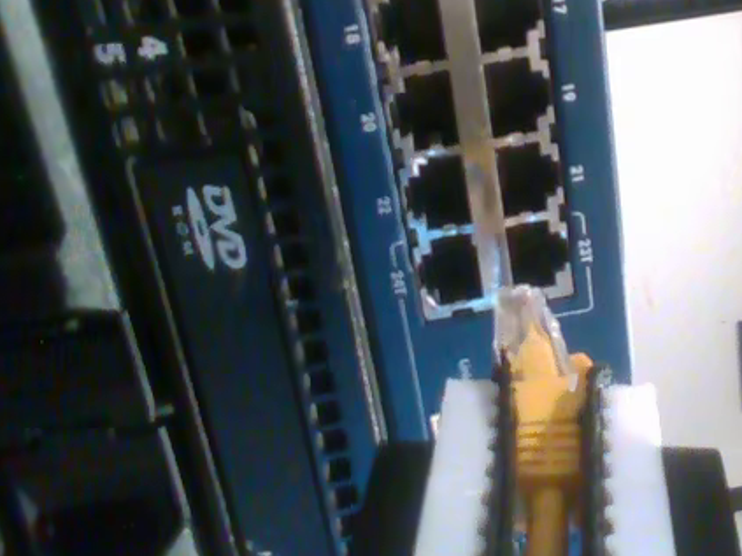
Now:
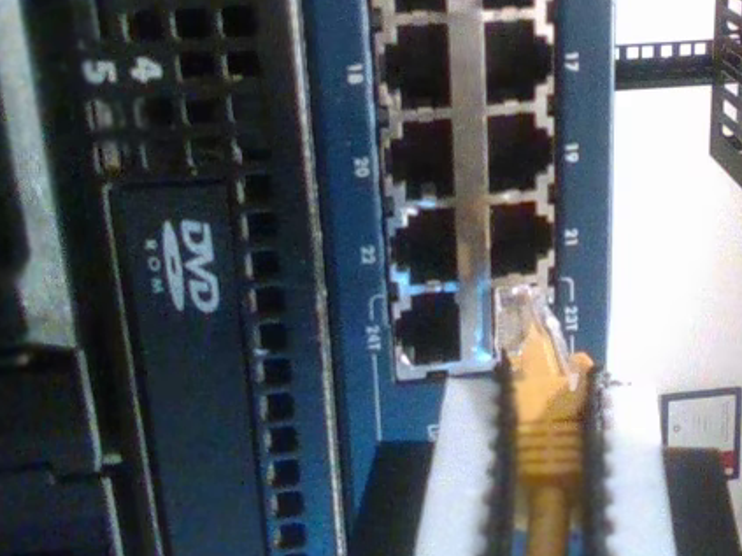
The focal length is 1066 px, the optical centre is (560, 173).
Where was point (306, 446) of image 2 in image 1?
[343, 386]
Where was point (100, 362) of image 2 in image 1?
[144, 322]
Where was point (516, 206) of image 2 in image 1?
[521, 148]
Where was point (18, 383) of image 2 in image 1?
[69, 348]
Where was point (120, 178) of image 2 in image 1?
[140, 151]
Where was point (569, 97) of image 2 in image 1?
[560, 39]
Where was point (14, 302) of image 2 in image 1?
[57, 273]
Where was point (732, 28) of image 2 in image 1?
out of view
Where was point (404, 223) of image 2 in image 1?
[415, 173]
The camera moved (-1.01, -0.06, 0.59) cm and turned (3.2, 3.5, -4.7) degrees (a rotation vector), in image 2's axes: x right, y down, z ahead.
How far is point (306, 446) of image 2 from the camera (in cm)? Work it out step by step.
Same point in image 1: (343, 386)
Lens distortion: small
Without the rotation = (343, 386) rotated by (-3.2, -3.5, 4.7) degrees = (251, 431)
Parallax in x = 251 - 306 = -55 px
Pixels from centre = 251 - 560 = -309 px
Depth = (focal length * move right - pixels from centre * move ahead) / parallax = (1066 * (-1.01) - (-309) * 0.59) / (-55) = (-1076.66 - (-182.31)) / (-55) = -894.35 / (-55) = 16.3 cm
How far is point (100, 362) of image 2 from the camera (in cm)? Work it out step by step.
Same point in image 1: (144, 322)
Lens distortion: small
Without the rotation = (144, 322) rotated by (-3.2, -3.5, 4.7) degrees = (49, 349)
Parallax in x = 49 - 100 = -51 px
Pixels from centre = 49 - 560 = -511 px
Depth = (focal length * move right - pixels from centre * move ahead) / parallax = (1066 * (-1.01) - (-511) * 0.59) / (-51) = (-1076.66 - (-301.49)) / (-51) = -775.17 / (-51) = 15.2 cm
